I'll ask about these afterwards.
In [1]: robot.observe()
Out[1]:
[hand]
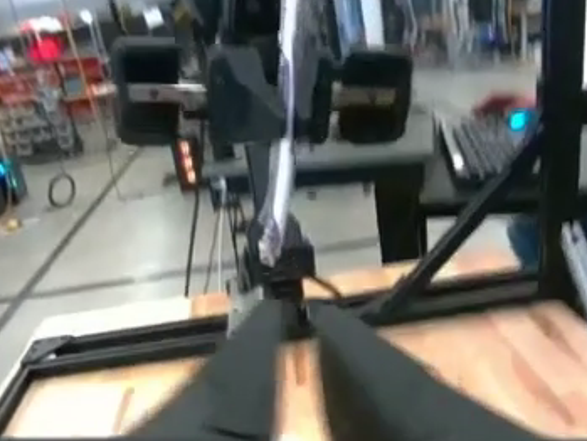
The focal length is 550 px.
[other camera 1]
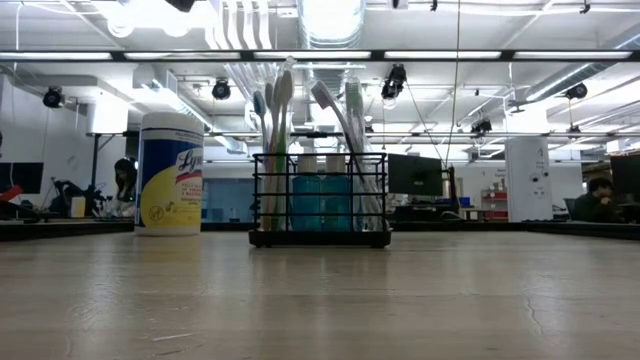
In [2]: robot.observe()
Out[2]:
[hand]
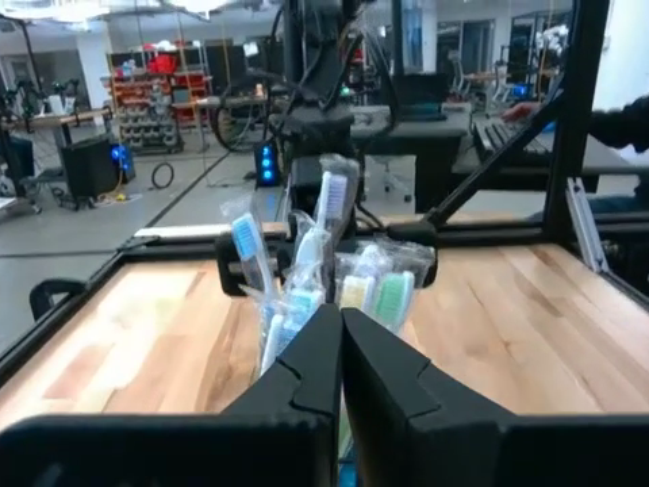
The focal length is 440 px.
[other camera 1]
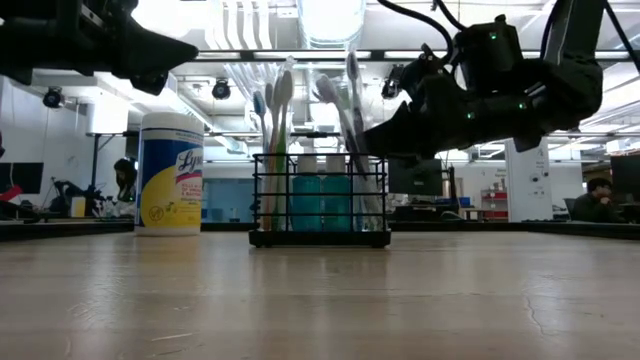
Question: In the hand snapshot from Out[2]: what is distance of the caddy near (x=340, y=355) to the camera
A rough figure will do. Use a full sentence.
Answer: The distance between the lens and the caddy near (x=340, y=355) is 8 centimeters.

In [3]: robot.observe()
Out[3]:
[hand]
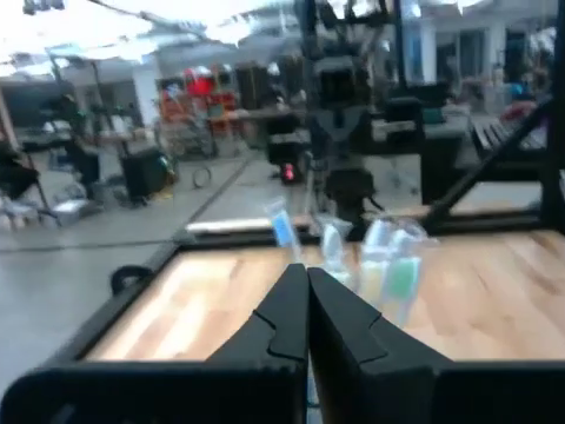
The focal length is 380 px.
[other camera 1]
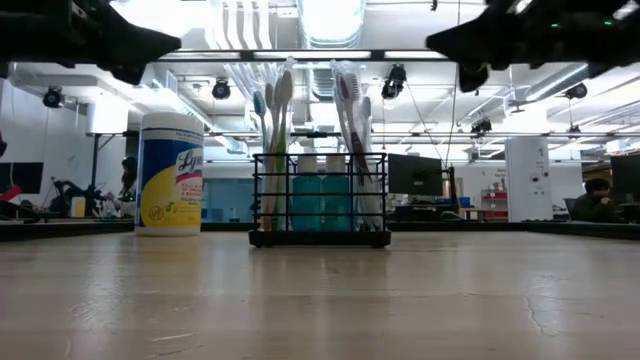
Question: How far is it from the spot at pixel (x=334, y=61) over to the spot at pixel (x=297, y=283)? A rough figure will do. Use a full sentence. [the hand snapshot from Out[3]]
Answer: The distance of the spot at pixel (x=334, y=61) from the spot at pixel (x=297, y=283) is about 47 centimeters.

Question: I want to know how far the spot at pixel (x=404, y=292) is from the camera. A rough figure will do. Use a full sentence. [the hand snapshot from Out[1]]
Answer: The spot at pixel (x=404, y=292) appears at a camera distance of 74 centimeters.

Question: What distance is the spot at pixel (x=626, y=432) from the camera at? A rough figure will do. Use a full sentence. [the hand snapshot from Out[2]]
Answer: Measured from the camera, the spot at pixel (x=626, y=432) is 4 centimeters away.

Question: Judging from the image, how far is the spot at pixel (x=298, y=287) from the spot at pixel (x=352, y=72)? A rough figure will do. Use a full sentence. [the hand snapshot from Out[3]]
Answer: The distance of the spot at pixel (x=298, y=287) from the spot at pixel (x=352, y=72) is about 46 centimeters.

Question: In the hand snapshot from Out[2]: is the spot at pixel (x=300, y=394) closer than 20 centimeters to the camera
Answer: Yes

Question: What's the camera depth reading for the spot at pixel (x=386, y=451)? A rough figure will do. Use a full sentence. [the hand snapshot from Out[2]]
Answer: The spot at pixel (x=386, y=451) appears at a camera distance of 7 centimeters.

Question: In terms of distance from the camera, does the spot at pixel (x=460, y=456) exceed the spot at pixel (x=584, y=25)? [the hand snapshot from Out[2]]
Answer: No

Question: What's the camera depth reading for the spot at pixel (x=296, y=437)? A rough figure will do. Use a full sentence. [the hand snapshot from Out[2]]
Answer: The depth of the spot at pixel (x=296, y=437) is 3 centimeters.

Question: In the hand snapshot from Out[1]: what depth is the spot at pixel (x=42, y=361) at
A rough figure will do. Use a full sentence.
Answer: The spot at pixel (x=42, y=361) has a depth from the camera of 70 centimeters.

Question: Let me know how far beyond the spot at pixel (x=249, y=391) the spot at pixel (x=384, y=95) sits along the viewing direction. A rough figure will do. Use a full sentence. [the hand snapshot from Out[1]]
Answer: From the camera, the spot at pixel (x=384, y=95) is more distant than the spot at pixel (x=249, y=391) by 28 centimeters.

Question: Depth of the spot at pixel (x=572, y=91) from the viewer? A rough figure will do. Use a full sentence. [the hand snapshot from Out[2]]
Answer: The spot at pixel (x=572, y=91) lies at roughly 67 centimeters from the camera.

